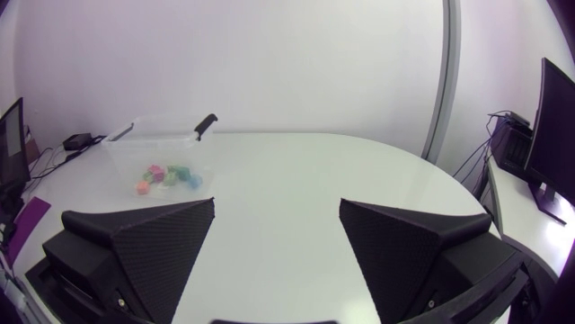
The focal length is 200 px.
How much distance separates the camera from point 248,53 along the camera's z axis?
26.61 inches

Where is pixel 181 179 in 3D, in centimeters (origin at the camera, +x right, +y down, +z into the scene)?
(-22.1, 6.3, 42.5)

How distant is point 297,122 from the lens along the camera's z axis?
81.1 cm

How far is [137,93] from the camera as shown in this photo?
73.6 cm

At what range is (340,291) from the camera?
0.26 meters

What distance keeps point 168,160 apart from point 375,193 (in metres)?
0.50

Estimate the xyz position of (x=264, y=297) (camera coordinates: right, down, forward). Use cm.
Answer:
(-2.3, 22.7, 26.0)

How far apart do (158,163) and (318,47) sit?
630 mm

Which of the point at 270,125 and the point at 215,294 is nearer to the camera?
the point at 215,294

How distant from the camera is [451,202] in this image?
0.41 meters

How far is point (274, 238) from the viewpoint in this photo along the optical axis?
1.226 feet

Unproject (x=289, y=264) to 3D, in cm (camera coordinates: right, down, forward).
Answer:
(1.8, 19.7, 31.9)

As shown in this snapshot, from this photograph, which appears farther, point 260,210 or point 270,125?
point 270,125

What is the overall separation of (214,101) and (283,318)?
747 millimetres

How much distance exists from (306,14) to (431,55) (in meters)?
0.57

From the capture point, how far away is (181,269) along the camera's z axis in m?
0.07

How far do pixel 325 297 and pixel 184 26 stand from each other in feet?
2.96

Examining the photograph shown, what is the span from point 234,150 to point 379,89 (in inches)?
24.03

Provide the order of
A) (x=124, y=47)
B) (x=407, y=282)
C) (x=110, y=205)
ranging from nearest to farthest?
(x=407, y=282)
(x=110, y=205)
(x=124, y=47)

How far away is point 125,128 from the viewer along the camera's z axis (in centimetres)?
47.0

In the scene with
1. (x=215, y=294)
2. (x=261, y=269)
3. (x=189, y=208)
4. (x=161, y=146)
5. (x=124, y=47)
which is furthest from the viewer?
(x=124, y=47)

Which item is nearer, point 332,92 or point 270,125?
point 332,92

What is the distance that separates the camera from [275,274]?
0.990 feet
